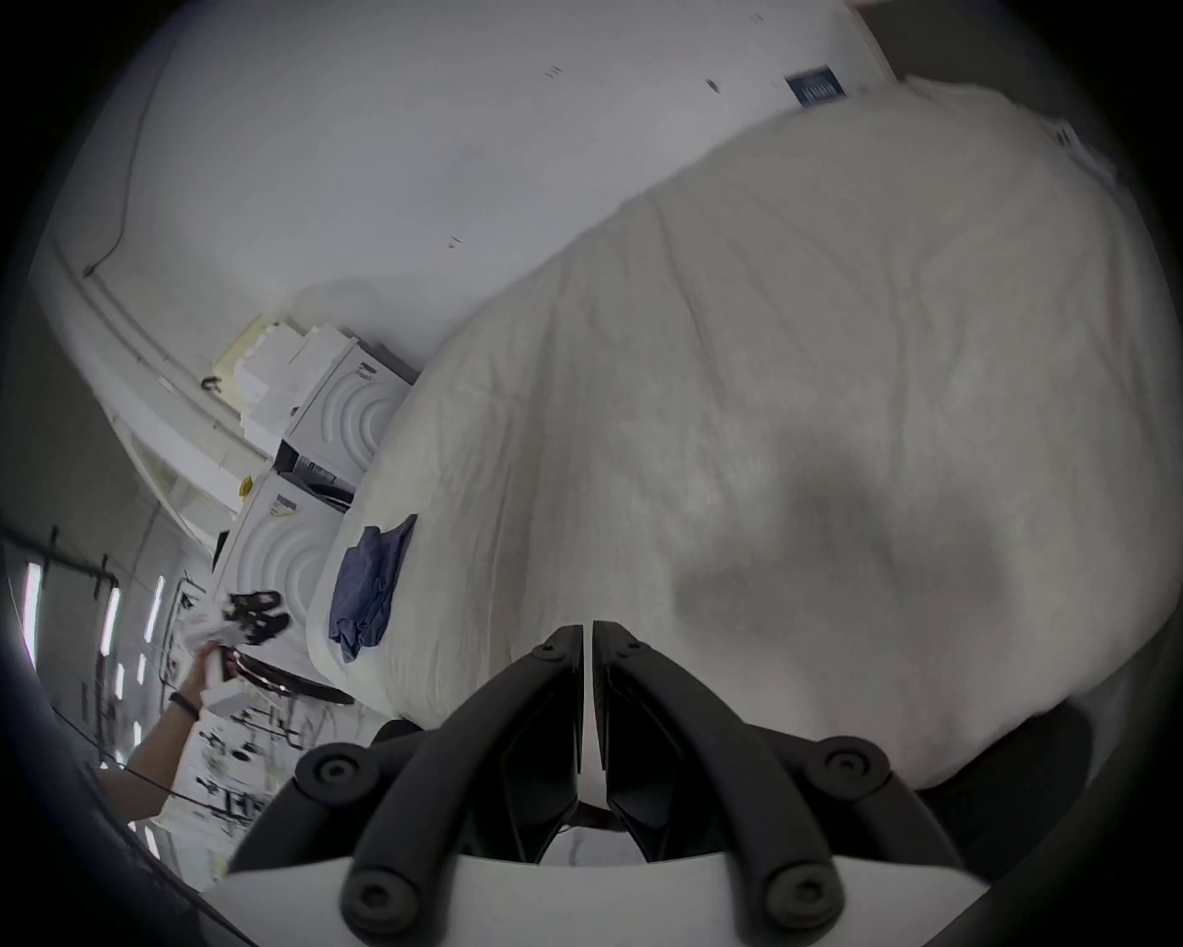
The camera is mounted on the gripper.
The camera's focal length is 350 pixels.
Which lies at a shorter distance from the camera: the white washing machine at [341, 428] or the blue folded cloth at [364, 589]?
blue folded cloth
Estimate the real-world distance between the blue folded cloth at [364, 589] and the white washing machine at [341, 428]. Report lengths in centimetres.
95.1
